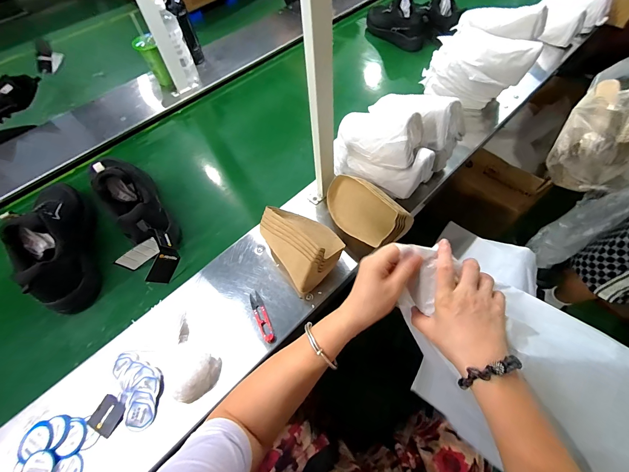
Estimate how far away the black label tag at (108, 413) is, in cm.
48.6
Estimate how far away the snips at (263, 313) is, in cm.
55.9
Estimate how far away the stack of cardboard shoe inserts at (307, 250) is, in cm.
58.7
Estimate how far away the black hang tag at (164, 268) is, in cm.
62.4
